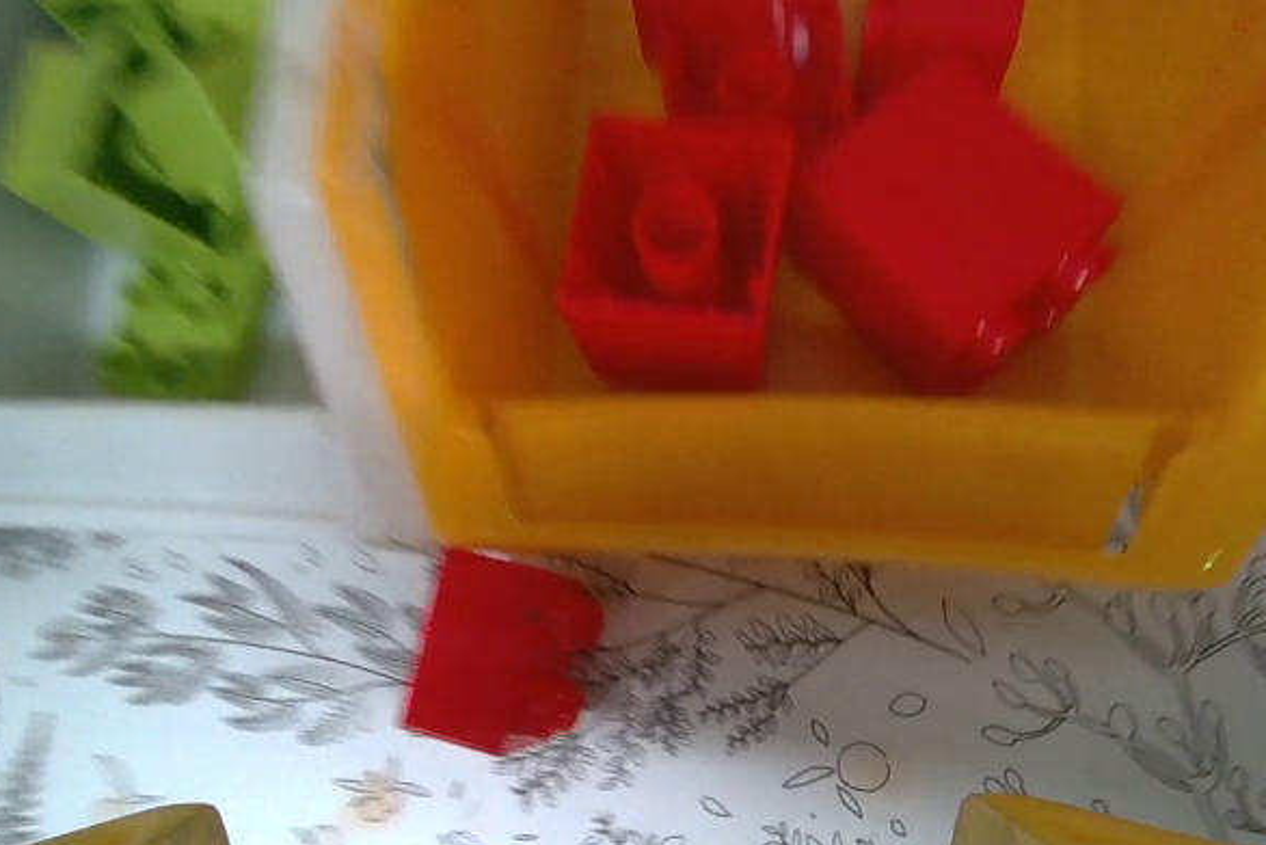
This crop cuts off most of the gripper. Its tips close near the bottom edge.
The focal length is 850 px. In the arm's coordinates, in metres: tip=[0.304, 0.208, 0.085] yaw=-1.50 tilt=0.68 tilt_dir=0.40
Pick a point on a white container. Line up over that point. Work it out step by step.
White container: at (1, 431)
Going straight down, the gripper lands at: (680, 777)
Offset right in the image: about -0.116 m
Offset up in the image: about 0.064 m
Image right, in the arm's axes = (cos(yaw), sin(yaw)) = (cos(-1.50), sin(-1.50)) = (0.071, -0.997)
Image up, in the arm's axes = (-sin(yaw), cos(yaw)) = (0.997, 0.071)
Move = offset right * image right + offset up * image up = -0.116 * (0.071, -0.997) + 0.064 * (0.997, 0.071) = (0.056, 0.120) m
Target = tip + move = (0.304, 0.208) + (0.056, 0.120) = (0.360, 0.328) m
Distance to move = sqrt(0.056^2 + 0.120^2) = 0.132 m
Lined up already (within 0.02 m)? 0.132 >= 0.02, so no
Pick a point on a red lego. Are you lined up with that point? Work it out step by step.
Red lego: at (495, 690)
Going straight down, the gripper lands at: (680, 777)
Offset right in the image: about -0.025 m
Offset up in the image: about 0.017 m
Image right, in the arm's axes = (cos(yaw), sin(yaw)) = (cos(-1.50), sin(-1.50)) = (0.071, -0.997)
Image up, in the arm's axes = (-sin(yaw), cos(yaw)) = (0.997, 0.071)
Move = offset right * image right + offset up * image up = -0.025 * (0.071, -0.997) + 0.017 * (0.997, 0.071) = (0.015, 0.026) m
Target = tip + move = (0.304, 0.208) + (0.015, 0.026) = (0.319, 0.234) m
Distance to move = sqrt(0.015^2 + 0.026^2) = 0.030 m
Lined up (within 0.02 m)? 0.030 >= 0.02, so no
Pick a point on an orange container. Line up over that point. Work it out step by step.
Orange container: at (461, 98)
Going straight down, the gripper lands at: (680, 777)
Offset right in the image: about -0.016 m
Offset up in the image: about 0.097 m
Image right, in the arm's axes = (cos(yaw), sin(yaw)) = (cos(-1.50), sin(-1.50)) = (0.071, -0.997)
Image up, in the arm's axes = (-sin(yaw), cos(yaw)) = (0.997, 0.071)
Move = offset right * image right + offset up * image up = -0.016 * (0.071, -0.997) + 0.097 * (0.997, 0.071) = (0.096, 0.023) m
Target = tip + move = (0.304, 0.208) + (0.096, 0.023) = (0.400, 0.231) m
Distance to move = sqrt(0.096^2 + 0.023^2) = 0.099 m
Lined up already (within 0.02 m)? 0.099 >= 0.02, so no
